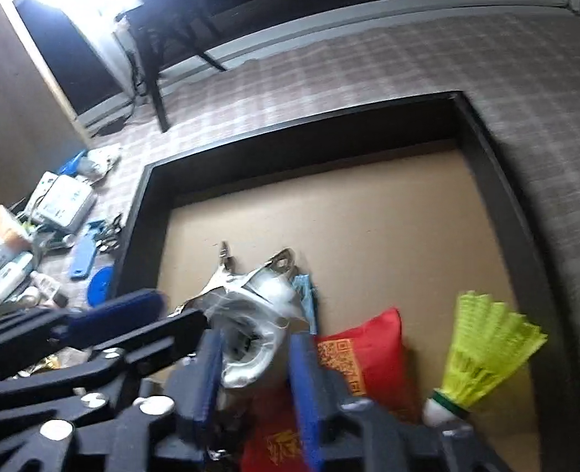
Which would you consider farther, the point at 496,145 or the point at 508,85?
the point at 508,85

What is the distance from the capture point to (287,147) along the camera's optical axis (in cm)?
30.4

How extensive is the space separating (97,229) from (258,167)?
21.8 centimetres

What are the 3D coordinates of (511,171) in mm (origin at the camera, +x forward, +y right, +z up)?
(198, 155, 46)

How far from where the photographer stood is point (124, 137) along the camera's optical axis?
19.21 inches

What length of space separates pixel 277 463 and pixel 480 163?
0.818 feet

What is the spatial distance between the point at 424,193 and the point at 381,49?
0.266m

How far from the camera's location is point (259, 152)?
30.9 cm

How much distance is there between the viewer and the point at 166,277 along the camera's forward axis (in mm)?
295

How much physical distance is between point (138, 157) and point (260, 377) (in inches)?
15.01

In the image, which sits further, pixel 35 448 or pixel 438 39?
pixel 438 39

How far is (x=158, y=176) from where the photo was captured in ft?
1.075

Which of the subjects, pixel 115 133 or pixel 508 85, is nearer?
pixel 508 85

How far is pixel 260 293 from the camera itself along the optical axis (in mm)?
182

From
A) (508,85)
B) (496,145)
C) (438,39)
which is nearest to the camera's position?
(496,145)

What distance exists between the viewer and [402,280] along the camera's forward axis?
23.1 centimetres

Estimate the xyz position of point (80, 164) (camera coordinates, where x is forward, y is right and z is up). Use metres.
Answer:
(0.438, -0.313, 0.112)

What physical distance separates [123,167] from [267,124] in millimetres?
217

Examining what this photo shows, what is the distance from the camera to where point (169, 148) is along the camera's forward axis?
421 millimetres

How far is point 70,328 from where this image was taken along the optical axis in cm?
12.7

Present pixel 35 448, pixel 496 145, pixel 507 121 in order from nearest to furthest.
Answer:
pixel 35 448 < pixel 496 145 < pixel 507 121

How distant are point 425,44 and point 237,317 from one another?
435mm

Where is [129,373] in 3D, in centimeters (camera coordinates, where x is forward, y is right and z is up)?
(9.7, -5.2, -4.5)
